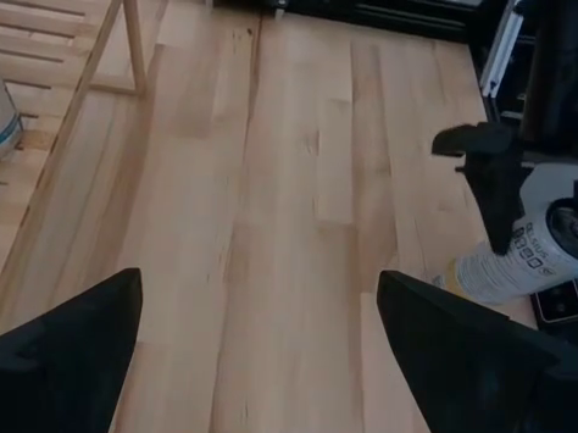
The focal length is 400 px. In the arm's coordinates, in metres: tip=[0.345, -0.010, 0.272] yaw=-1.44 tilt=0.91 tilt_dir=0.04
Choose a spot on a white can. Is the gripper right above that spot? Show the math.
White can: at (566, 245)
Spot straight below the gripper: (213, 410)
Error right in the image ≈ 0.247 m
Error up in the image ≈ 0.095 m
Image right, in the arm's axes = (cos(yaw), sin(yaw)) = (cos(-1.44), sin(-1.44)) = (0.130, -0.991)
Image up, in the arm's axes = (-sin(yaw), cos(yaw)) = (0.991, 0.130)
Move = error right * image right + error up * image up = 0.247 * (0.130, -0.991) + 0.095 * (0.991, 0.130) = (0.126, -0.232) m
New position = tip + move = (0.345, -0.010) + (0.126, -0.232) = (0.471, -0.242) m
Distance to move = sqrt(0.126^2 + (-0.232)^2) = 0.264 m
Lined up (within 0.02 m)? 0.264 >= 0.02, so no
